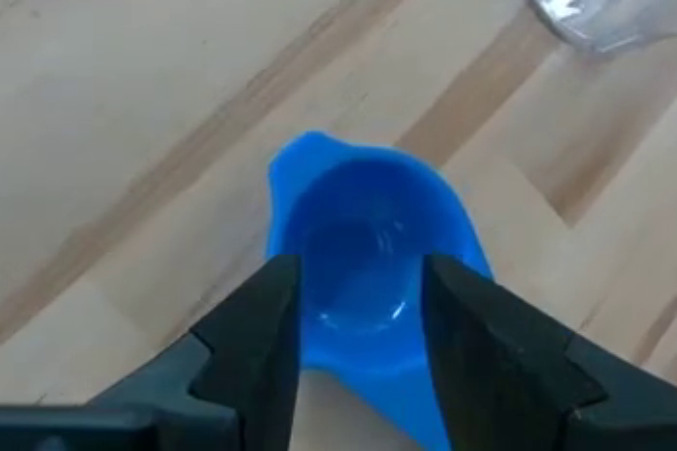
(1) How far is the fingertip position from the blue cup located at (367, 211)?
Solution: Approx. 4.5 centimetres
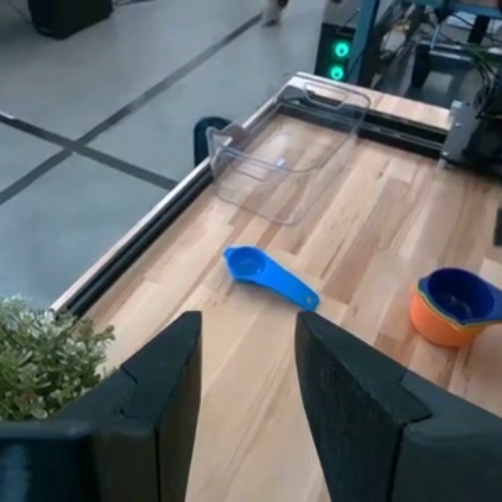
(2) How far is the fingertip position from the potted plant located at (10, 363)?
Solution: Approx. 20.0 centimetres
